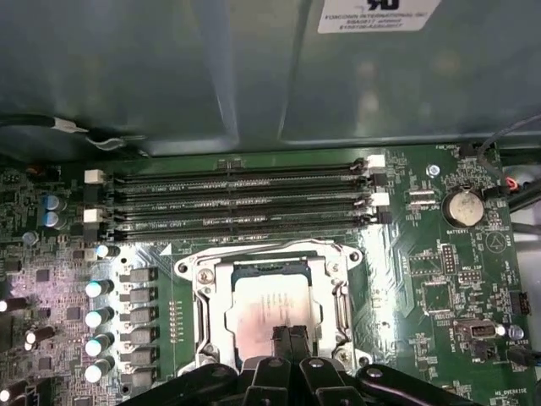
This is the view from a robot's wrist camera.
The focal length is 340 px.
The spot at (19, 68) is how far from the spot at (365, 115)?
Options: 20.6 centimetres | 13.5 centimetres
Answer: 13.5 centimetres
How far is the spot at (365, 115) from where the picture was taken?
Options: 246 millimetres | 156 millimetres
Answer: 156 millimetres
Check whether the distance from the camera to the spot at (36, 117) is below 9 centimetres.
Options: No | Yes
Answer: No
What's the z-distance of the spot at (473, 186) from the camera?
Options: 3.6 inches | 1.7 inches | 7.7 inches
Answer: 7.7 inches
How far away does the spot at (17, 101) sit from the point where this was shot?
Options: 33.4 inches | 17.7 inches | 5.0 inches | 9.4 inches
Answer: 5.0 inches
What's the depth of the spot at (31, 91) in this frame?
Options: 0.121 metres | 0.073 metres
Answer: 0.121 metres
